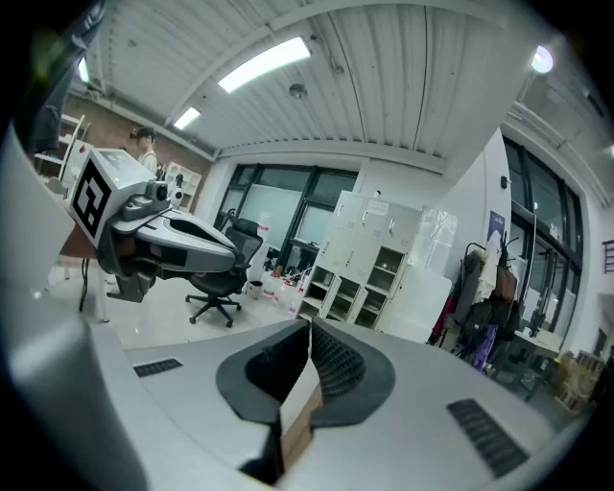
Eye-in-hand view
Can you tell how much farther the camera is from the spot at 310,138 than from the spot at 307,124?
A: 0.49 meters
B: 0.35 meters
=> B
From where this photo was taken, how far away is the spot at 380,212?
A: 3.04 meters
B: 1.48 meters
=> B
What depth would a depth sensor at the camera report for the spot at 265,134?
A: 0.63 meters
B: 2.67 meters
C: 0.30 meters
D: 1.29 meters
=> B
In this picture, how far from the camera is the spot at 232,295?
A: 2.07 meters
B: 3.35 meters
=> A
